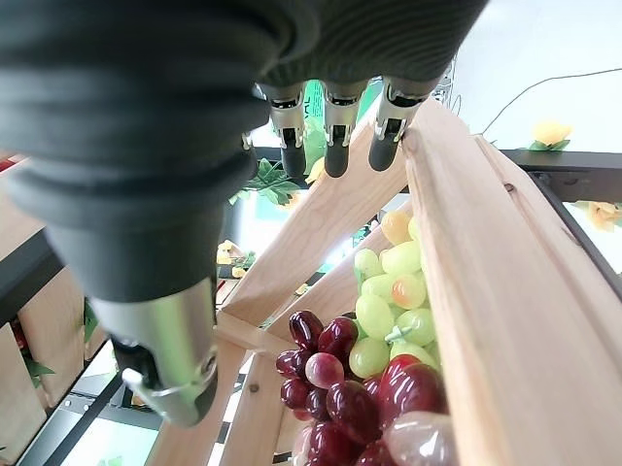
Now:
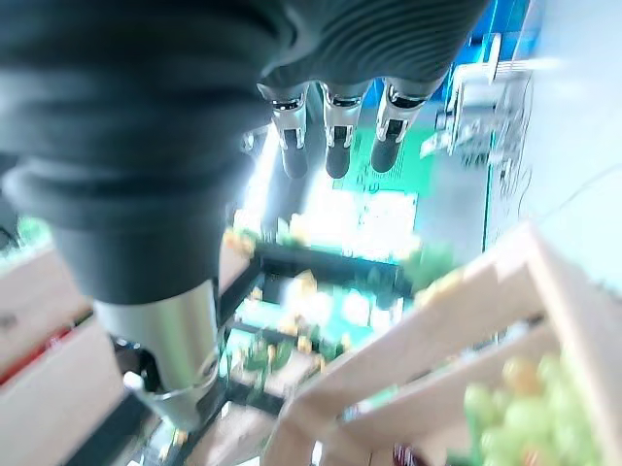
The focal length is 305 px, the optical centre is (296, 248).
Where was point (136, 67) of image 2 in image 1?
on the gripper
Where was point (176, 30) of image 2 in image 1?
on the gripper
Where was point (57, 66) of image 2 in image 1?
on the gripper
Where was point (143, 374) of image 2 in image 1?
on the gripper
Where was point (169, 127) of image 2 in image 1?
on the gripper
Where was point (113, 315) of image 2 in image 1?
on the gripper
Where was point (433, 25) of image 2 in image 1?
on the gripper
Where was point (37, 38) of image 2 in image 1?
on the gripper
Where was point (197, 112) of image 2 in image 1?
on the gripper
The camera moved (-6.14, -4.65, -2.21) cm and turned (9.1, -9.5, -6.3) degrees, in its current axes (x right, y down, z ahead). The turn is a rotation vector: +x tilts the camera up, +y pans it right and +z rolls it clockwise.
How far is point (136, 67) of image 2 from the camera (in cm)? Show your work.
Match in image 1: it moves with the camera, so can't triangulate
Depth: about 4.6 cm
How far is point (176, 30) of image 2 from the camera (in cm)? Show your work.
Match in image 1: it moves with the camera, so can't triangulate
Depth: about 4.5 cm
